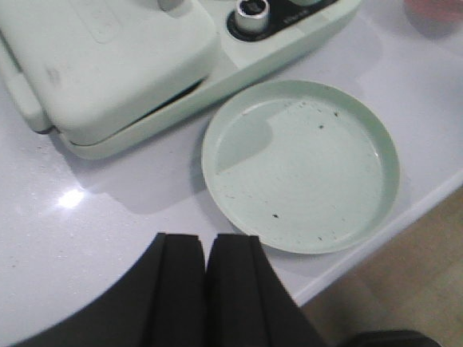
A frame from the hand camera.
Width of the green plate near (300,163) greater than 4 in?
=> Yes.
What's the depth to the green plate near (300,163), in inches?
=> Looking through the camera, the green plate near (300,163) is about 15 in away.
